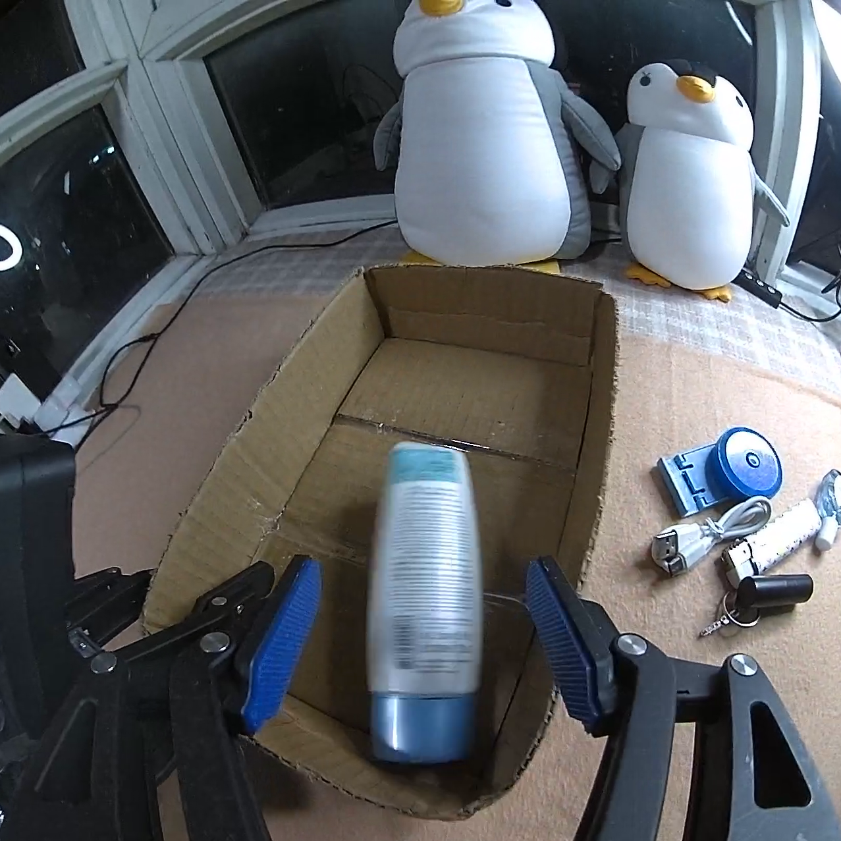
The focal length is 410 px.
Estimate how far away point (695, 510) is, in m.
0.186
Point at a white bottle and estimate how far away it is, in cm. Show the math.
Location: (425, 577)
Edges: (368, 601), (481, 605)
Span in the image = √((481 - 368)² + (605 - 601)²) = 113 px
Real span ≈ 4.6 cm
Depth = focal length · real span / span in the image = 410 · 4.6 / 113 = 16.7 cm
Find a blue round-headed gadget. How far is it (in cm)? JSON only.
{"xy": [743, 461], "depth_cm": 17.7}
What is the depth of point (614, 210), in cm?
33.4
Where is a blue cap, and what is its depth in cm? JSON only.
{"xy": [414, 730], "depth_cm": 12.9}
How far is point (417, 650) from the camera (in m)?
0.145
